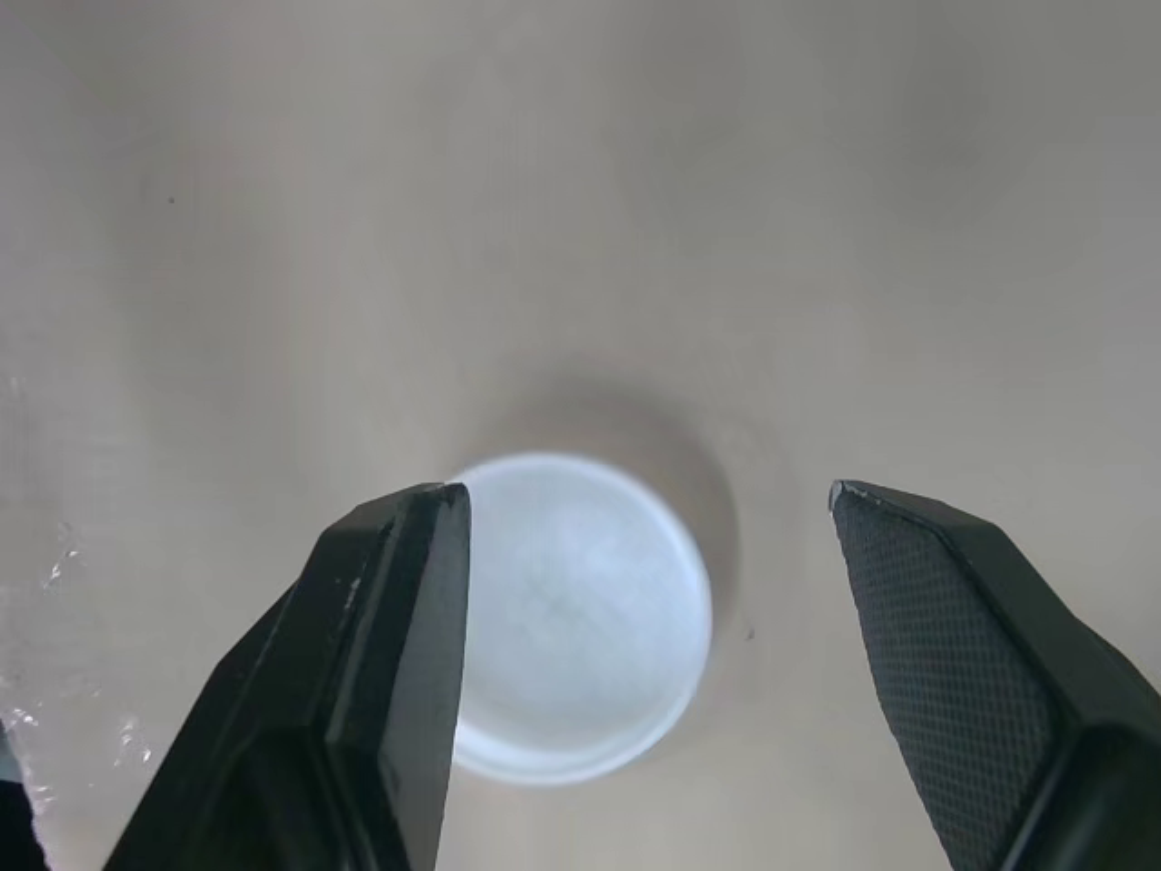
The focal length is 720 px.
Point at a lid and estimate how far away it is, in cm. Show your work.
Position in the image: (575, 612)
Opposite edges: (580, 457), (584, 778)
Size in pixels = √((584 − 580)² + (778 − 457)²) = 321 px
Physical size ≈ 6.0 cm
Depth = focal length × physical size / size in pixels = 720 × 6.0 / 321 = 13.5 cm
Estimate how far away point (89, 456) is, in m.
0.145
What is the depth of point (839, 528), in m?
0.108
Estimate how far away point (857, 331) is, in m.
0.133
